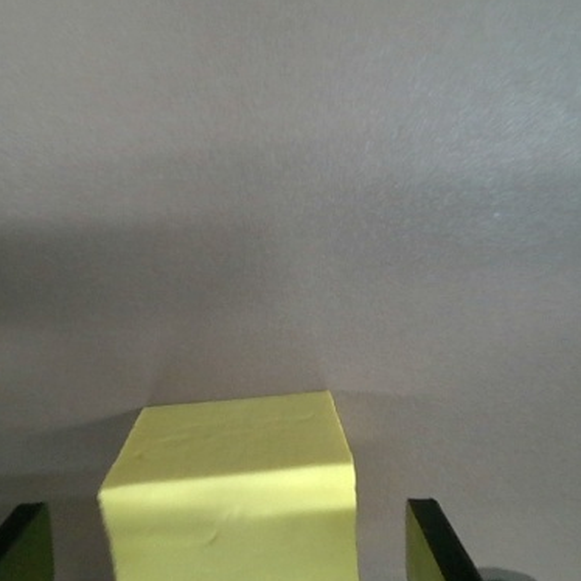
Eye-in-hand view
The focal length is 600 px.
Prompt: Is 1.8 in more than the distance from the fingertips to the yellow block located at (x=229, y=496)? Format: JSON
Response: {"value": true}

